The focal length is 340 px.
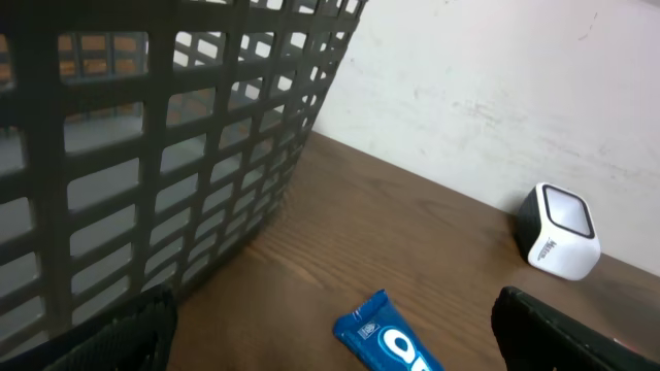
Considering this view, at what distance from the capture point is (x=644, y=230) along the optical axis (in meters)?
0.554

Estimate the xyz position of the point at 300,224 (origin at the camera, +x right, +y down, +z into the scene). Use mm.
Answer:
(-37, 44, 392)

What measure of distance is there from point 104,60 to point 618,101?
676 mm

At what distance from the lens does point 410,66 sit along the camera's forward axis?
544mm

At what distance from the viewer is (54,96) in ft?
0.282

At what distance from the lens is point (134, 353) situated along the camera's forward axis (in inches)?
3.21

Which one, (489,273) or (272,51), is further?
(489,273)

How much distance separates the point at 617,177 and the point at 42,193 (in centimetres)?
69.4

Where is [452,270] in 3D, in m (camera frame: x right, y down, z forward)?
(0.147, 0.103, 0.409)

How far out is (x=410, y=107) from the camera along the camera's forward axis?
57.1cm

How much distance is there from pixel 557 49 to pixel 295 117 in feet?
1.490

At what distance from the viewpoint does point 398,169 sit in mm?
604

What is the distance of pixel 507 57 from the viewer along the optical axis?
1.651ft

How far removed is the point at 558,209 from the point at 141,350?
21.65 inches

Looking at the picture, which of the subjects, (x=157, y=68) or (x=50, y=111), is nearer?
(x=50, y=111)

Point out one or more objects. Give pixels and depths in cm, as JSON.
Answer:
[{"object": "scanner", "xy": [558, 232], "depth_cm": 45.1}, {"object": "blue Oreo pack", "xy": [387, 335], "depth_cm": 27.2}]

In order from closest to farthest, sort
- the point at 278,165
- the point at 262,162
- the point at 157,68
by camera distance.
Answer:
1. the point at 157,68
2. the point at 262,162
3. the point at 278,165

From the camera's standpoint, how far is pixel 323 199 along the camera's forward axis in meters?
0.449
